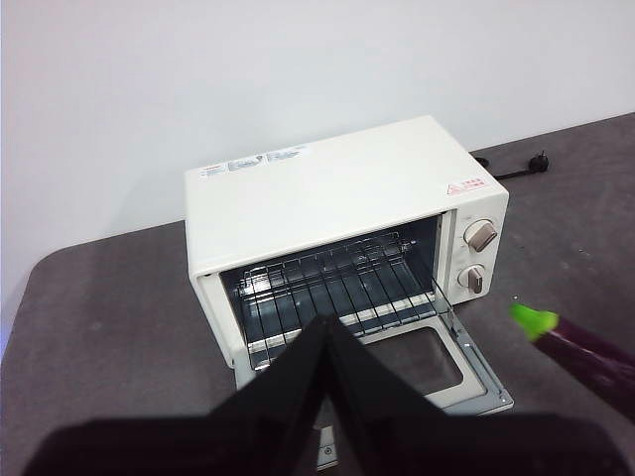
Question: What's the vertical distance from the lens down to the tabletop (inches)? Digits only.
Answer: 20.5

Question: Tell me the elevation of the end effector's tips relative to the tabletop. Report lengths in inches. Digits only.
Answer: 16.4

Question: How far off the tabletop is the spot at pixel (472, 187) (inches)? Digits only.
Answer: 8.2

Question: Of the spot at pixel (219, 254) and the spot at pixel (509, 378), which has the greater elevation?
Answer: spot at pixel (219, 254)

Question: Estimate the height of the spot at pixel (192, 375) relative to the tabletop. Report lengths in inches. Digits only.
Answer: 0.0

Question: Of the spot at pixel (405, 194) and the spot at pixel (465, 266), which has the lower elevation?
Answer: spot at pixel (465, 266)

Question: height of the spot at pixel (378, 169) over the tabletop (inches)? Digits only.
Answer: 8.1

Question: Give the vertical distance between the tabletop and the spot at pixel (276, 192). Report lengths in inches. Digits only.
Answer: 8.1

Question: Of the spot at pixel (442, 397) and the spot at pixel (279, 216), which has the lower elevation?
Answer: spot at pixel (442, 397)

